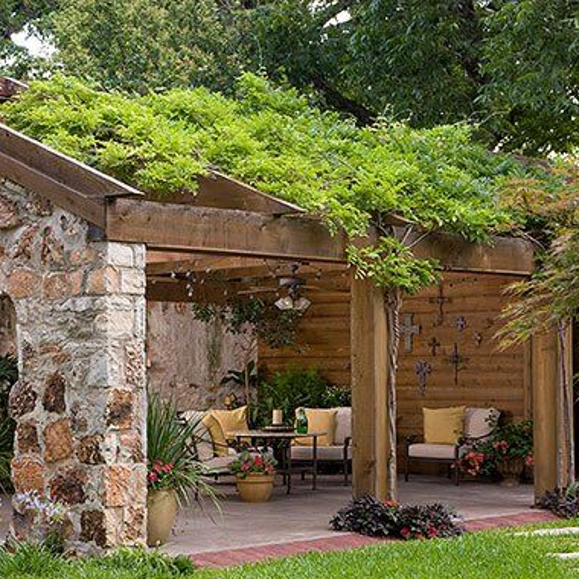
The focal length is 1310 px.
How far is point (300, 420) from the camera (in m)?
14.035
